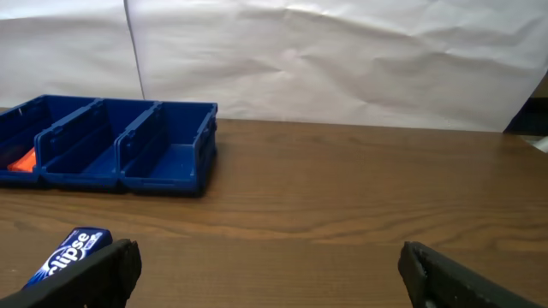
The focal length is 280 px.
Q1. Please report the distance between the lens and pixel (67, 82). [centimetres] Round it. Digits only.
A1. 59

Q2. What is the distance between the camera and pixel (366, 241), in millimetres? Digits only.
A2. 321

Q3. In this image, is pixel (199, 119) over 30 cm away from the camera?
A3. yes

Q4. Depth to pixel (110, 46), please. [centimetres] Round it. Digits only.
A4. 55

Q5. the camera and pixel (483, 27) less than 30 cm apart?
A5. no

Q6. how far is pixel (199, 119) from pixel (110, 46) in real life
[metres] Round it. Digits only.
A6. 0.26

